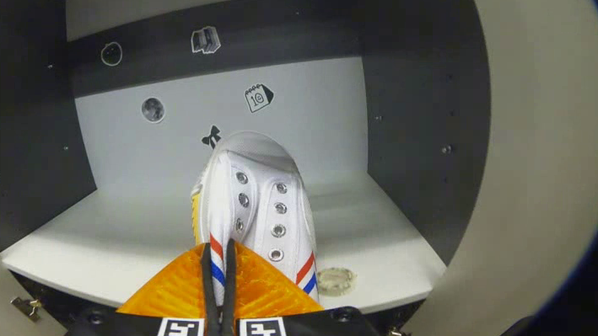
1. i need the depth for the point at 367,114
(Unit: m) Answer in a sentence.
From the lens, the point at 367,114 is about 0.477 metres away.
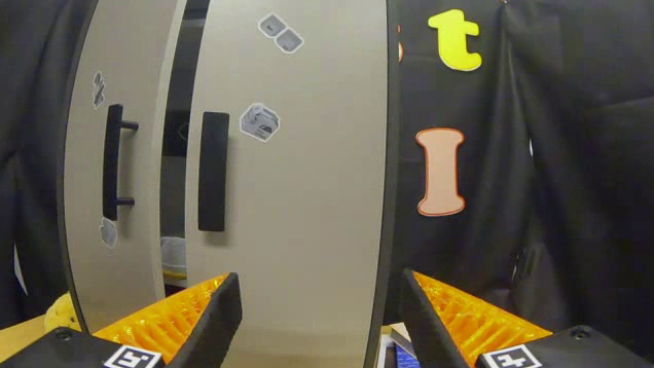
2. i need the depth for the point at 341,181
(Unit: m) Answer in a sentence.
From the lens, the point at 341,181 is about 0.368 metres away.
